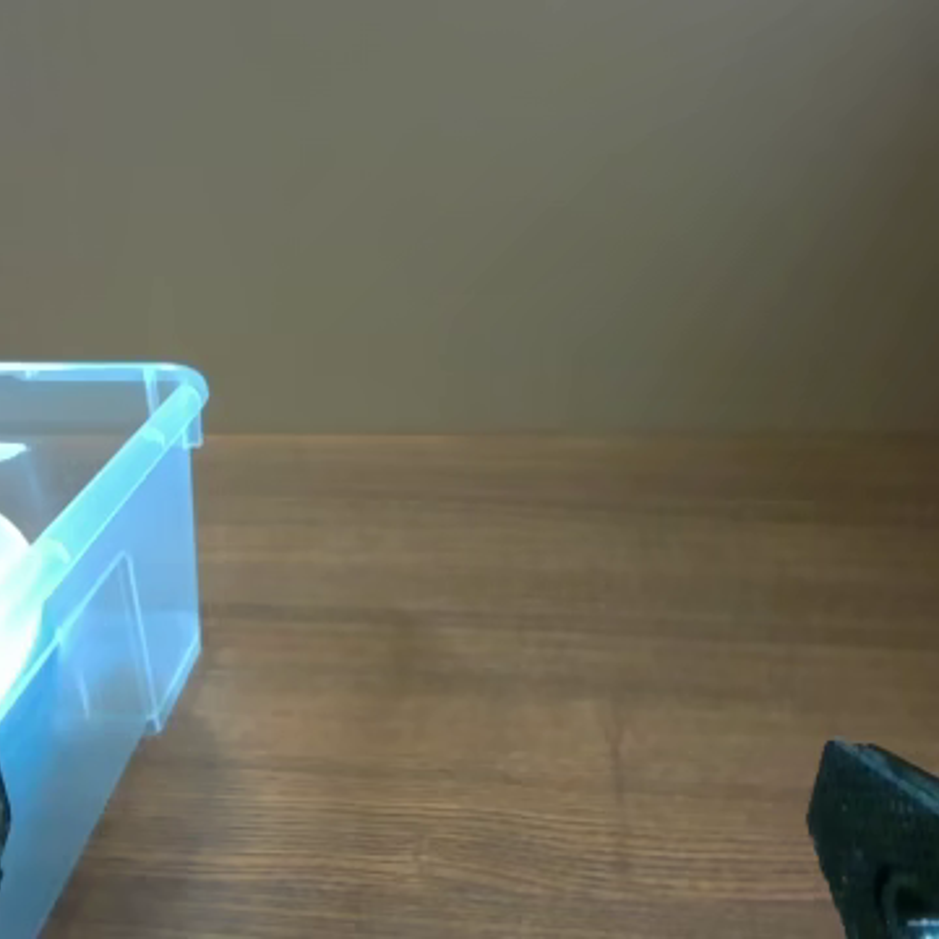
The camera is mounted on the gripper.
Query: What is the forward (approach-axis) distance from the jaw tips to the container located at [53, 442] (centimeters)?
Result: Around 28.8 cm
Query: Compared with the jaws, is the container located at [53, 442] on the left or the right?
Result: Left
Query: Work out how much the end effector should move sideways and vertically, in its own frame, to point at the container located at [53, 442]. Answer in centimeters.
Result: Left: 17.7 cm and down: 8.1 cm
